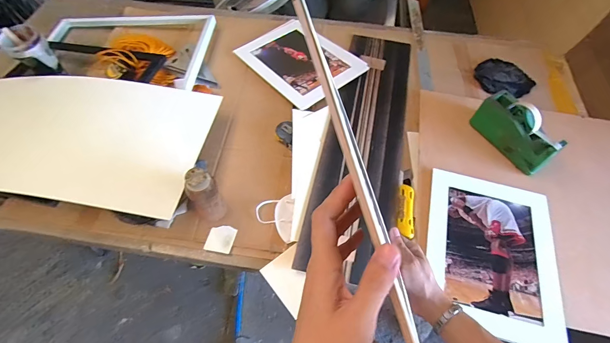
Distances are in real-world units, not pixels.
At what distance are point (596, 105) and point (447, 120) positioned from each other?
3.527 ft

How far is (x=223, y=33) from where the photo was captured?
107.0cm

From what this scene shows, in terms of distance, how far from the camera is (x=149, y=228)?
70.3 cm

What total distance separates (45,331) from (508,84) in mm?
1895

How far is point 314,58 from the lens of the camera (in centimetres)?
25.1

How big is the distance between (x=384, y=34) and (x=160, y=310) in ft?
4.50

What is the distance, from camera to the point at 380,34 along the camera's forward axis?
3.500 feet

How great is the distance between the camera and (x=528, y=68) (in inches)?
39.45

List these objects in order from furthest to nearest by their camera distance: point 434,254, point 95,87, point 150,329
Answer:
point 150,329
point 95,87
point 434,254

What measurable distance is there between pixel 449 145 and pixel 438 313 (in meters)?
0.51

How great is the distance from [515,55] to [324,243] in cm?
111.5

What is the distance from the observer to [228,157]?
813mm

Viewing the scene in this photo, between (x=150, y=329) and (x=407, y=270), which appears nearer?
(x=407, y=270)

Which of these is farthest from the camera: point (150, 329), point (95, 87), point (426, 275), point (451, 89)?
point (150, 329)

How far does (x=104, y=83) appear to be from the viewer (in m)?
0.85

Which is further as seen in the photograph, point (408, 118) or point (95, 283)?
point (95, 283)

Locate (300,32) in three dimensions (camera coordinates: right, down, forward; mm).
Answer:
(-15, -464, 1058)

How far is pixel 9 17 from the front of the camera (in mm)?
1660

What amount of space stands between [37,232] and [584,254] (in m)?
1.20

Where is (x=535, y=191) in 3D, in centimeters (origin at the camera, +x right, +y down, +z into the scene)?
(54.6, 4.7, 74.4)

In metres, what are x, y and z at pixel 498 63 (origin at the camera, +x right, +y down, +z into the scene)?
(0.617, -0.344, 1.000)

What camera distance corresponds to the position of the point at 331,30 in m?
1.08

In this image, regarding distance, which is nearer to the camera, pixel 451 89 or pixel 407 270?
pixel 407 270
